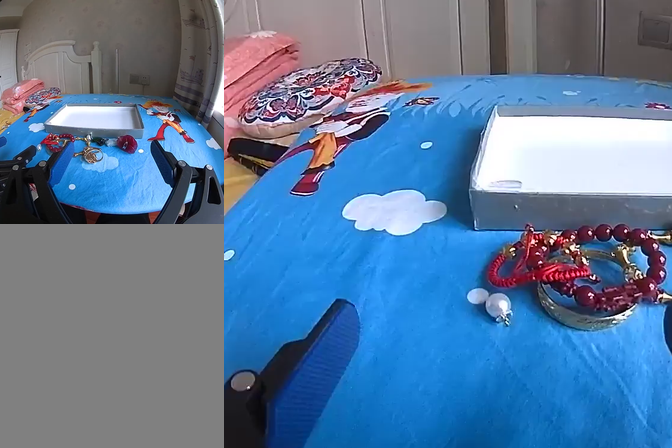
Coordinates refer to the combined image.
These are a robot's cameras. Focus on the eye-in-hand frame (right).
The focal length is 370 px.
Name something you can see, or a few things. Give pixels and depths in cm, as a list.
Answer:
- blue tablecloth (454, 380): 17.1 cm
- tray (634, 207): 22.7 cm

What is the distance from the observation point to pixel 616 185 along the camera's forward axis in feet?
0.913

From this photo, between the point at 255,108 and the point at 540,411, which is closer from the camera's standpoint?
the point at 540,411

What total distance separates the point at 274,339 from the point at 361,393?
72 mm

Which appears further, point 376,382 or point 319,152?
point 319,152

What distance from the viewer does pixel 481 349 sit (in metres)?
0.183

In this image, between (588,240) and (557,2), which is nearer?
(588,240)

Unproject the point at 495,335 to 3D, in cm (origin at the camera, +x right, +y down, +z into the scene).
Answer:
(2.4, 5.9, 18.9)

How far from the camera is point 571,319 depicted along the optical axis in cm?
18.2

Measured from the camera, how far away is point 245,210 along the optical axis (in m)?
0.329

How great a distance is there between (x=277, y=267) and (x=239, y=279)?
3.5cm

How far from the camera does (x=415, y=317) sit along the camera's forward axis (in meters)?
0.206

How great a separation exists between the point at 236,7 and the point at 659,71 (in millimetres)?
1593

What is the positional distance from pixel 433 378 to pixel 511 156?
0.724ft

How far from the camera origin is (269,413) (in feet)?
0.217

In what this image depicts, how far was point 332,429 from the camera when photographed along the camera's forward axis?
155mm

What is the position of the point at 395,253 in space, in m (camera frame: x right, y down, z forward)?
(-0.037, 0.021, 0.253)

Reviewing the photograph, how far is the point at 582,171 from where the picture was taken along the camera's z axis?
0.302m
